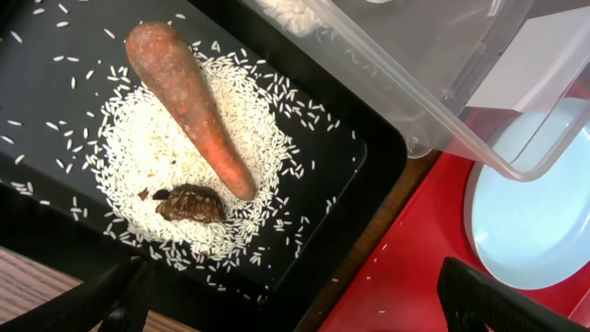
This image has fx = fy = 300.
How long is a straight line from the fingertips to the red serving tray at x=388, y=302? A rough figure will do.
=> 220 mm
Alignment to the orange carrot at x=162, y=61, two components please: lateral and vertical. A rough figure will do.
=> 73 mm left; 52 mm up
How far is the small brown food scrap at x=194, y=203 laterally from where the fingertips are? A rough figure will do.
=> 67 mm left
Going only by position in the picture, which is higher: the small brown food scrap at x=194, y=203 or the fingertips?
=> the small brown food scrap at x=194, y=203
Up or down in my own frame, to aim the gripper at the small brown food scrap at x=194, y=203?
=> down
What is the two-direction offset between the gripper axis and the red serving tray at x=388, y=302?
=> 86 mm right; 162 mm down
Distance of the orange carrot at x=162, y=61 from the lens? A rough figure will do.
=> 165 mm
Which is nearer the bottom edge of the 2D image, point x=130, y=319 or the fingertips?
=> point x=130, y=319
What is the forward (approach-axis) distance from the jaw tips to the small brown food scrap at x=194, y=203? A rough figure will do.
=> 96 mm
